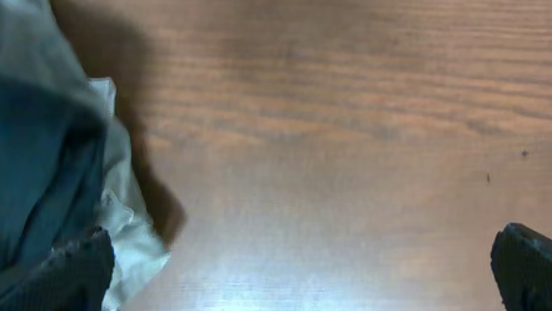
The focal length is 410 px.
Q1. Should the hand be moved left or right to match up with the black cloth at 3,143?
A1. left

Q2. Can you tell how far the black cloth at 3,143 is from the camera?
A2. approximately 180 millimeters

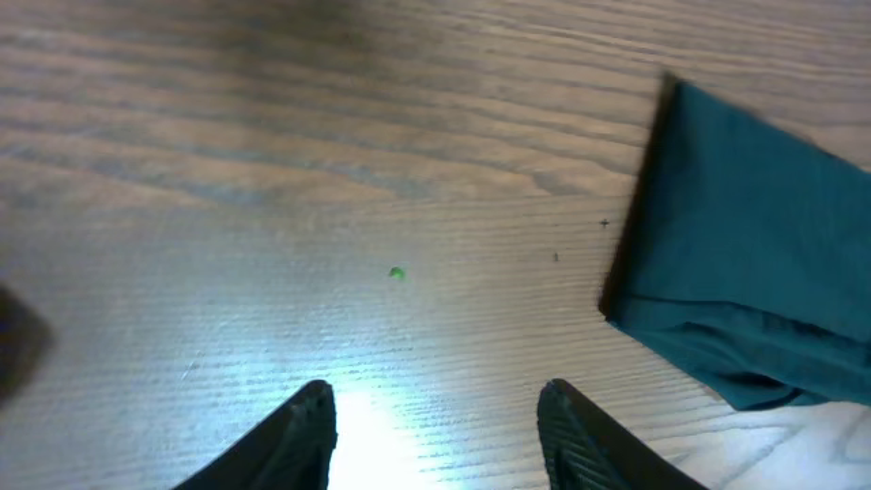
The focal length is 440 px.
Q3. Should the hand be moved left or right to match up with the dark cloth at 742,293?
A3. right

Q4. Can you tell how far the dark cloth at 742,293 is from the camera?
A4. approximately 288 millimeters

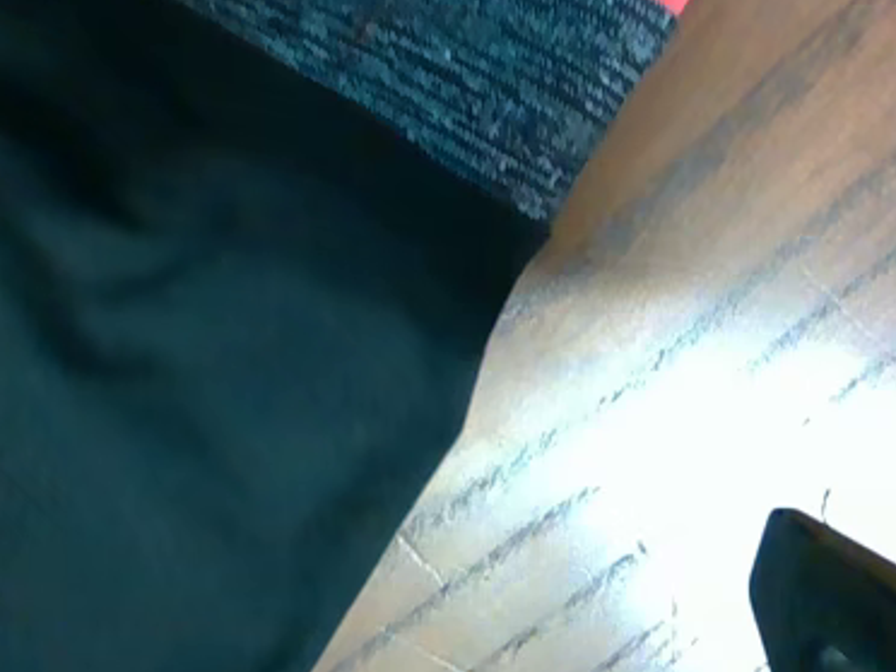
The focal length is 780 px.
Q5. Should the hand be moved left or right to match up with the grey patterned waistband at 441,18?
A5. right

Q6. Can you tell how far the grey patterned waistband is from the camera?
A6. approximately 136 millimeters

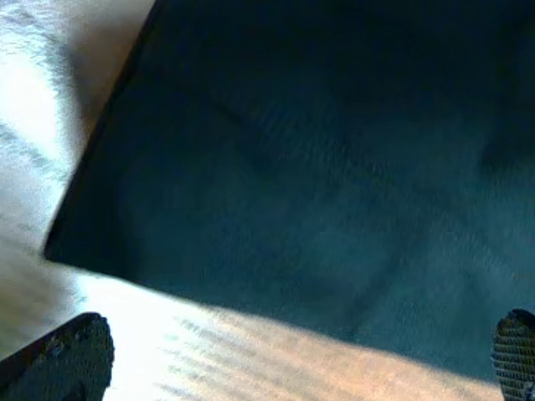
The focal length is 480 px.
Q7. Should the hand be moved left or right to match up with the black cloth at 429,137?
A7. right

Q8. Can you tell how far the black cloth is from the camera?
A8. approximately 119 millimeters

